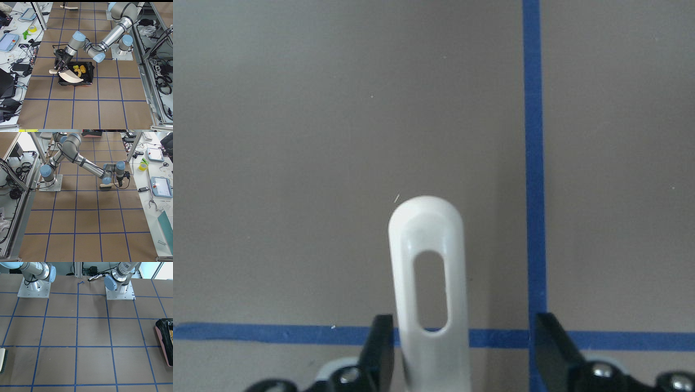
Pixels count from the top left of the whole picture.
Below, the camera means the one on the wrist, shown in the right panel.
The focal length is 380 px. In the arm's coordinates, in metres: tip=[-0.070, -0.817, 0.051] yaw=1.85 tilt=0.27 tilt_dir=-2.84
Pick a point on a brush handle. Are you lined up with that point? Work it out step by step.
Brush handle: pixel (427, 287)
Where the gripper would land: (460, 323)
Offset right in the picture: about -0.017 m
Offset up in the picture: about 0.016 m
Picture right, in the arm's axes = (cos(yaw), sin(yaw)) = (cos(1.85), sin(1.85)) = (-0.276, 0.961)
Picture up, in the arm's axes = (-sin(yaw), cos(yaw)) = (-0.961, -0.276)
Move = offset right * picture right + offset up * picture up = -0.017 * (-0.276, 0.961) + 0.016 * (-0.961, -0.276) = (-0.011, -0.021) m
Target = tip + move = (-0.070, -0.817) + (-0.011, -0.021) = (-0.081, -0.838) m
Distance to move = sqrt((-0.011)^2 + (-0.021)^2) = 0.024 m
Lined up (within 0.02 m)? 0.024 >= 0.02, so no
